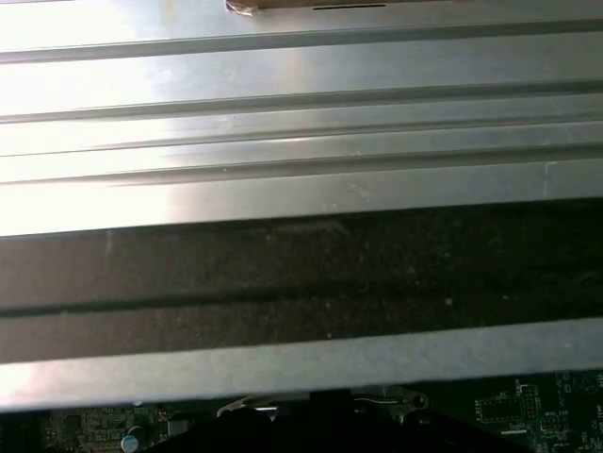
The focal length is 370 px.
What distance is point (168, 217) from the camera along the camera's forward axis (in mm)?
216

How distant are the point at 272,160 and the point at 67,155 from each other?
0.121 meters

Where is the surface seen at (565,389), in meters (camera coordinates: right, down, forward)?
(0.131, 0.079, 0.183)

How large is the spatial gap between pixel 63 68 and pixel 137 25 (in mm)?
51

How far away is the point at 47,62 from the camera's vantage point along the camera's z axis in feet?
0.723

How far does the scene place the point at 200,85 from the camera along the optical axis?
223 mm

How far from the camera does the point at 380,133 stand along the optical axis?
0.221 m

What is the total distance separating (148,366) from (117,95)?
226mm

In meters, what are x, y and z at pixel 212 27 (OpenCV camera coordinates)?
(-0.055, -0.124, 0.226)

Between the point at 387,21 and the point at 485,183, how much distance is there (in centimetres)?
11.6

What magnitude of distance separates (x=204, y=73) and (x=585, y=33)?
0.235m

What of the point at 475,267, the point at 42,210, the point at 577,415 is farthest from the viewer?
the point at 42,210

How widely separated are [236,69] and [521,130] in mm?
175

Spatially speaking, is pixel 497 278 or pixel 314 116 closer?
pixel 497 278

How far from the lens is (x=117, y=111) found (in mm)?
220

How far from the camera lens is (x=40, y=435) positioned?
0.586ft

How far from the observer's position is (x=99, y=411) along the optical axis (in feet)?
0.591

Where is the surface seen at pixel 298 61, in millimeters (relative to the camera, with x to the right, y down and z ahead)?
(-2, -102, 225)

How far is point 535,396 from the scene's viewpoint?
0.183 m

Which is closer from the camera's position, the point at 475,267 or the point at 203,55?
the point at 475,267

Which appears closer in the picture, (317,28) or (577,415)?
(577,415)

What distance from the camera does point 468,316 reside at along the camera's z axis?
0.040 meters

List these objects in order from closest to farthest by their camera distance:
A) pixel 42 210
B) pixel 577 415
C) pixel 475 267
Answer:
pixel 475 267, pixel 577 415, pixel 42 210
